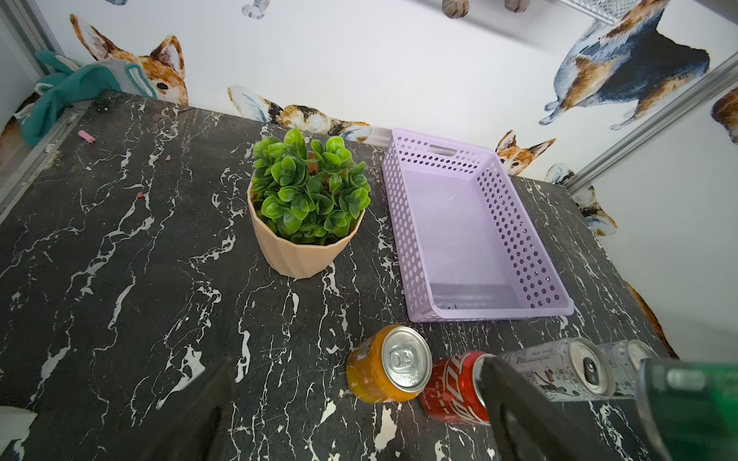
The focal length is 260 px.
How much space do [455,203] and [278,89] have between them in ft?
1.375

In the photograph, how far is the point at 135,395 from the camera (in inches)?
10.33

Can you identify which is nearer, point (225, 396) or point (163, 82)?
point (225, 396)

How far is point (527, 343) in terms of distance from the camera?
0.439 m

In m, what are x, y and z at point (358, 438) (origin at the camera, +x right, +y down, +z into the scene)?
(-0.003, 0.232, 0.300)

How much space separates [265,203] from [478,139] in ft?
1.774

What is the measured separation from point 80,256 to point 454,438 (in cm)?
50.8

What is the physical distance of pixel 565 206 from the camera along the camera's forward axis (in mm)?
700

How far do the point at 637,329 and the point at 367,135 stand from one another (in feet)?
2.252

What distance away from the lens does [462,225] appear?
53.4 cm

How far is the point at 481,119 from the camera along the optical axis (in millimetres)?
576

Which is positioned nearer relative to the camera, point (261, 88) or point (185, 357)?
point (185, 357)

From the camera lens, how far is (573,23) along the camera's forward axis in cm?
43.9

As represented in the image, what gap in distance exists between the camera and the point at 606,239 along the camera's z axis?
0.713 meters

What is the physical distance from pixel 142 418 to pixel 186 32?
0.496 meters

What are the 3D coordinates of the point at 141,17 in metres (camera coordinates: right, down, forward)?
(-0.333, -0.295, 0.391)

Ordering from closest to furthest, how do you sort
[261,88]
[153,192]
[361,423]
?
[361,423], [153,192], [261,88]

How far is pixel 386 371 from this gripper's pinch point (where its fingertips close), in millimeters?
167

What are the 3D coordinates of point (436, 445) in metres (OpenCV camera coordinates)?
(0.095, 0.257, 0.321)

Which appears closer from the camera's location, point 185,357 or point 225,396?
point 225,396

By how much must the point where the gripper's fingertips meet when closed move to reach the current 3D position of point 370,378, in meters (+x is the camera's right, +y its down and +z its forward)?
(0.010, 0.094, 0.164)

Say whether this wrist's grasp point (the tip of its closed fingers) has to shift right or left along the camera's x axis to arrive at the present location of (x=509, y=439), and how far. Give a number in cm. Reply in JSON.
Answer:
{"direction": "right", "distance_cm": 4.9}

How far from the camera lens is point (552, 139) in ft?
2.091

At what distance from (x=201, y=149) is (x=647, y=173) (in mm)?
1016

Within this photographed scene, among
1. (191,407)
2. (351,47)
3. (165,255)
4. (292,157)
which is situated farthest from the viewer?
(351,47)

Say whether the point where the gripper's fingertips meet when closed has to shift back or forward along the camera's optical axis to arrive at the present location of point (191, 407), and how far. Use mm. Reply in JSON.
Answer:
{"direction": "back", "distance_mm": 26}

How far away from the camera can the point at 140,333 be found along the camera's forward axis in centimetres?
28.9
